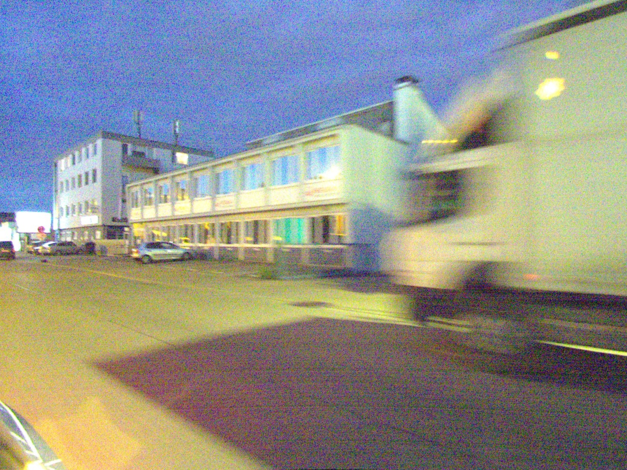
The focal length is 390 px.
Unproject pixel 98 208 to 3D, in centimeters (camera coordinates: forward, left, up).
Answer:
(4422, 2366, 284)

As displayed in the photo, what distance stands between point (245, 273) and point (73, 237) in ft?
137

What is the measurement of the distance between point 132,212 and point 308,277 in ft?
88.9

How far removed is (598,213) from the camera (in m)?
3.69

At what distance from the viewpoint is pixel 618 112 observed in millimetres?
3601

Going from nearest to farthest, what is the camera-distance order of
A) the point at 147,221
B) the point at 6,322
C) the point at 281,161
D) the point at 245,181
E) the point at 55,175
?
the point at 6,322, the point at 281,161, the point at 245,181, the point at 147,221, the point at 55,175

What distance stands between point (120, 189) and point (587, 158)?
40.2m

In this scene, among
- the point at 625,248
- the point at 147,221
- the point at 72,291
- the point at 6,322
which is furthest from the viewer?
the point at 147,221

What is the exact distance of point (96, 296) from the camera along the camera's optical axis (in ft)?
43.3

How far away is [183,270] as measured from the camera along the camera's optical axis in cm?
2430

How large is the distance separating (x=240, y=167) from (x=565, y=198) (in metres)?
21.5

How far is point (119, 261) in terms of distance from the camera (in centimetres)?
3533

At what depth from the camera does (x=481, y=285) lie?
14.9ft

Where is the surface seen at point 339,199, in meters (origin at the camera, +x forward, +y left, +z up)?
(19.04, -1.30, 1.70)

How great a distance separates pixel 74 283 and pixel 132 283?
97.2 inches

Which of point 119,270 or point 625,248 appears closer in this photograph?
point 625,248

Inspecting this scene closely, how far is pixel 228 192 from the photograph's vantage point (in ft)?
93.3

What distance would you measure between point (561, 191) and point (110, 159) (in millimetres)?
47159

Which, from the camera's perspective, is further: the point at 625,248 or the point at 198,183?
the point at 198,183

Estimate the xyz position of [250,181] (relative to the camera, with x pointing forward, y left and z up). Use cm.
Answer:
(2601, 412, 347)

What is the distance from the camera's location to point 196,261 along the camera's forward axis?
29.4m

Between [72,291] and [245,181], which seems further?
[245,181]

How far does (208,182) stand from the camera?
28.3 metres
